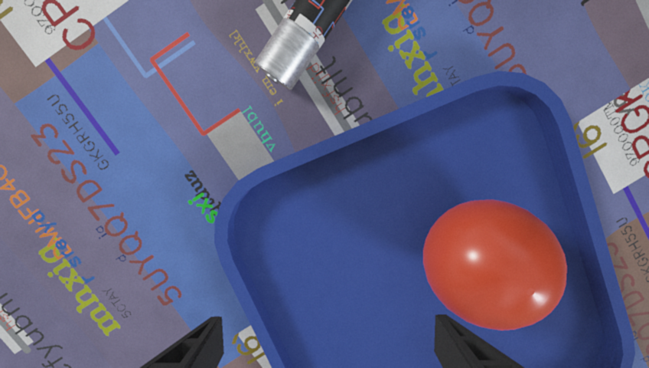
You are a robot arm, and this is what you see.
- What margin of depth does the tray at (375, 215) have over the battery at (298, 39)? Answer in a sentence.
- The range offset of the tray at (375, 215) beyond the battery at (298, 39) is 3.0cm.
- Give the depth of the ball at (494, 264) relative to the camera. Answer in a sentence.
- From the viewpoint of this photo, the ball at (494, 264) is 11.4cm away.
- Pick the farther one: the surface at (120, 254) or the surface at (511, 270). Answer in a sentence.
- In terms of distance to the camera, between the surface at (120, 254) and the surface at (511, 270) the larger belongs to the surface at (120, 254).
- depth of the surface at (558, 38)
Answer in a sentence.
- Relative to the camera, the surface at (558, 38) sits at a depth of 15.7cm.
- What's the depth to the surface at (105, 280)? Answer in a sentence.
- The scene depth at the surface at (105, 280) is 17.0cm.
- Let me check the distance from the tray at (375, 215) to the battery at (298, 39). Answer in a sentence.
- A string stretched from the tray at (375, 215) to the battery at (298, 39) would measure 9.5cm.
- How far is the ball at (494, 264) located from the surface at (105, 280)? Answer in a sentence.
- distance from the ball at (494, 264) to the surface at (105, 280) is roughly 19.6cm
